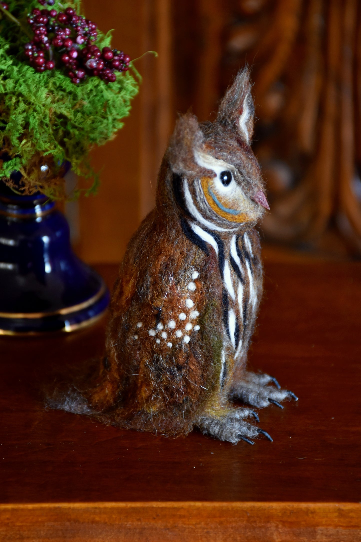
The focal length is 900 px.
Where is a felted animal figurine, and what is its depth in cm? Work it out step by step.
Location: (192, 289)
Edges: (168, 433), (241, 72)
Apparent size = sqrt((241 - 168)^2 + (433 - 72)^2) = 368 px
True size ≈ 16.5 cm
Depth = focal length * true size / apparent size = 900 * 16.5 / 368 = 40.4 cm
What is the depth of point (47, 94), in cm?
44.9
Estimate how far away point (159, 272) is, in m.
0.400
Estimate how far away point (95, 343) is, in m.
0.507
